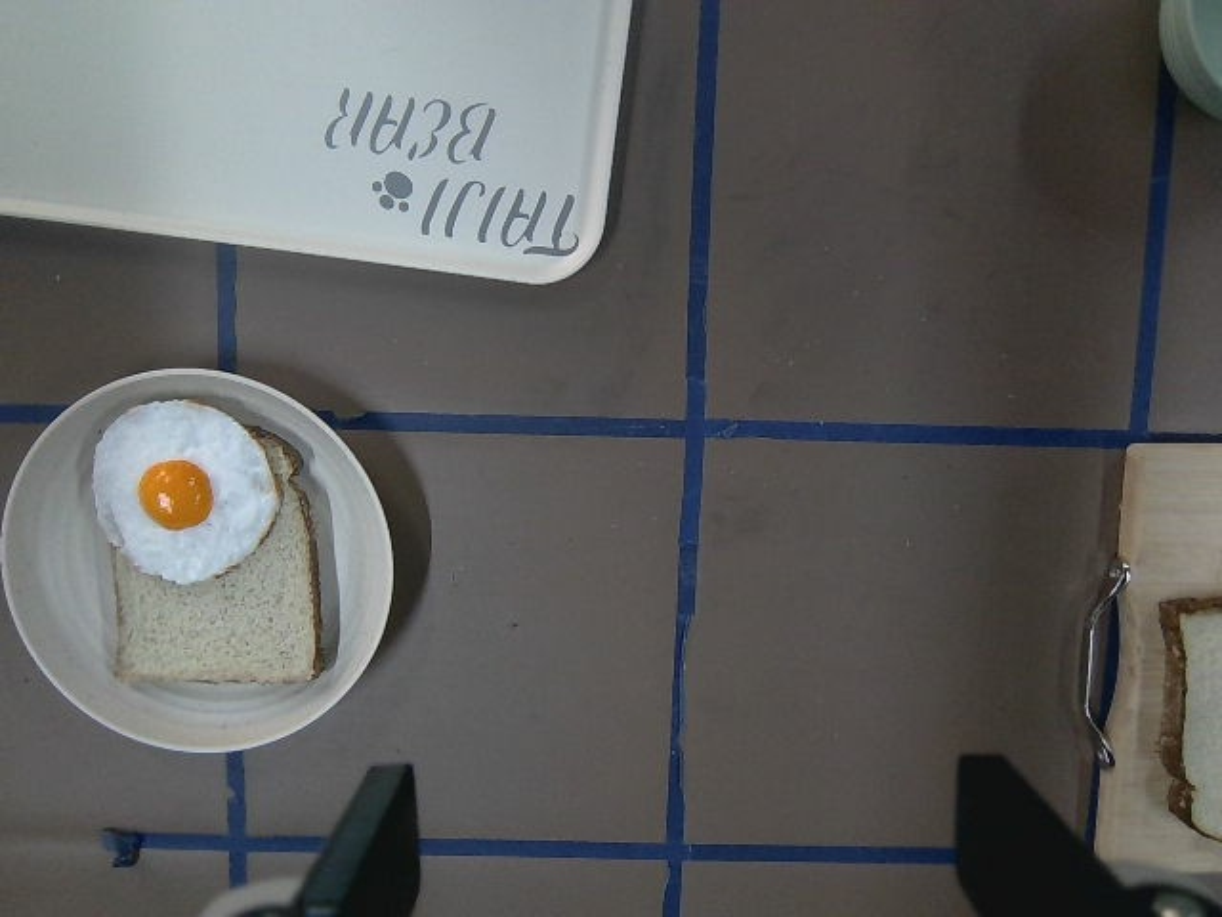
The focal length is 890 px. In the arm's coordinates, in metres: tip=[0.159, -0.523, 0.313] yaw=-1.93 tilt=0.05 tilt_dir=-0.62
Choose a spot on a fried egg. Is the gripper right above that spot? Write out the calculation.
Fried egg: at (184, 486)
Where the gripper would land: (631, 532)
Gap right in the picture ≈ -0.221 m
Gap up in the picture ≈ 0.033 m
Picture right, in the arm's axes = (cos(yaw), sin(yaw)) = (cos(-1.93), sin(-1.93)) = (-0.352, -0.936)
Picture up, in the arm's axes = (-sin(yaw), cos(yaw)) = (0.936, -0.352)
Move = gap right × picture right + gap up × picture up = -0.221 × (-0.352, -0.936) + 0.033 × (0.936, -0.352) = (0.109, 0.195) m
Goal = tip + move = (0.159, -0.523) + (0.109, 0.195) = (0.268, -0.328) m
Distance to move = √(0.109² + 0.195²) = 0.223 m
Lined up (within 0.02 m)? 0.223 ≥ 0.02, so no
